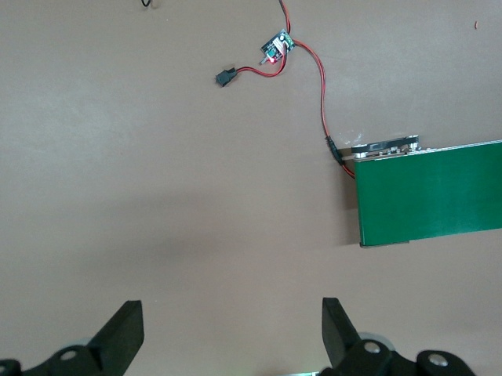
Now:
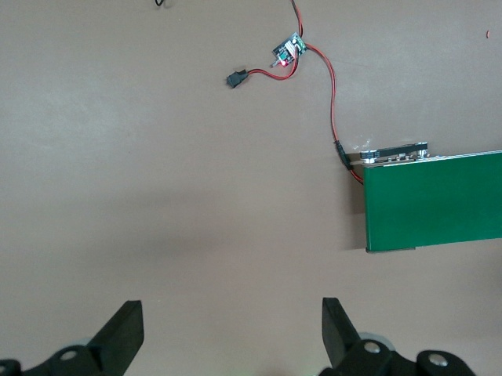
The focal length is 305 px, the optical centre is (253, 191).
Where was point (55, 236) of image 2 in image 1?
[51, 239]
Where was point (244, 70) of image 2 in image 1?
[233, 69]
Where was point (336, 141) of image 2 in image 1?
[327, 136]
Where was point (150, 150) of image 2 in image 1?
[143, 151]
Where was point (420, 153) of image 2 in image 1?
[412, 146]
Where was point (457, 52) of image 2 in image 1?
[446, 44]
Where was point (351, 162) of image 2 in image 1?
[343, 157]
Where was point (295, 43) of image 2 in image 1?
[283, 40]
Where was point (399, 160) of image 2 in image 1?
[390, 154]
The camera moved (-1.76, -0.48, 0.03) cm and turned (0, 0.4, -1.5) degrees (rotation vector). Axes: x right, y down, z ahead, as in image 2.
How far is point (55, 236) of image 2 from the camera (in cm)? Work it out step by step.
In image 1: (51, 239)
Lens distortion: small
Without the rotation = (51, 239) rotated by (0, -0.4, 1.5) degrees = (47, 234)
Disparity in x = 47 − 55 = -8 px, too small to triangulate
Estimated depth ≈ 60.6 cm
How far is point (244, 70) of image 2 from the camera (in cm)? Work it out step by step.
In image 1: (233, 69)
Lens distortion: small
Without the rotation = (233, 69) rotated by (0, -0.4, 1.5) degrees = (234, 68)
Disparity in x = 234 − 244 = -10 px
Pixels from centre = 234 − 253 = -19 px
Depth = (focal length × move right − pixels from centre × move ahead) ÷ disparity = (305 × (-1.76) − (-19) × 0.03) ÷ (-10) = (-536.8 − (-0.57)) ÷ (-10) = -536.23 ÷ (-10) = 53.6 cm
